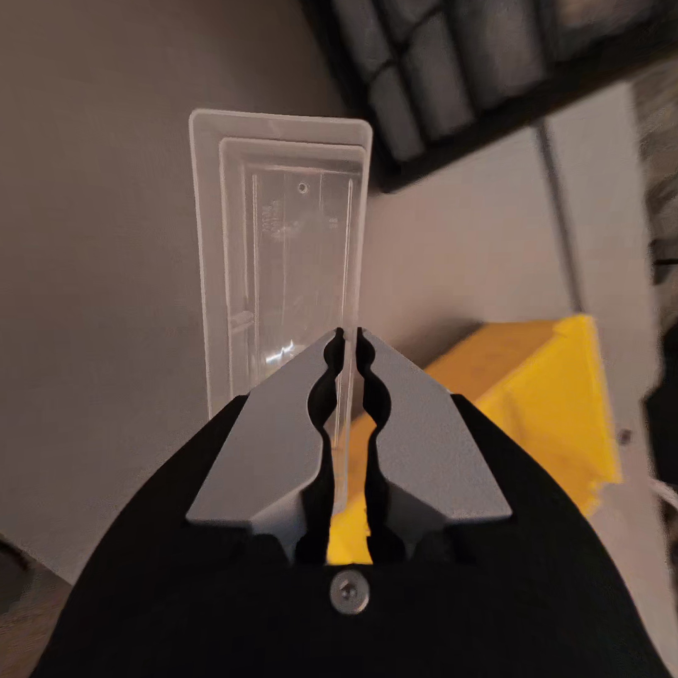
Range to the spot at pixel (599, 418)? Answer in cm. ~32.1 cm
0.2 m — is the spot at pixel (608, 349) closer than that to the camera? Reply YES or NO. NO
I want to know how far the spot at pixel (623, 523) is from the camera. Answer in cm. ~63.8 cm
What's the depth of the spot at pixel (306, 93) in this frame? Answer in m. ~0.269 m
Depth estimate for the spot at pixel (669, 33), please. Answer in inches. ~4.5 in
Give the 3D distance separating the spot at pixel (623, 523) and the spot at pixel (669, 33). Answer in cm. ~86.0 cm
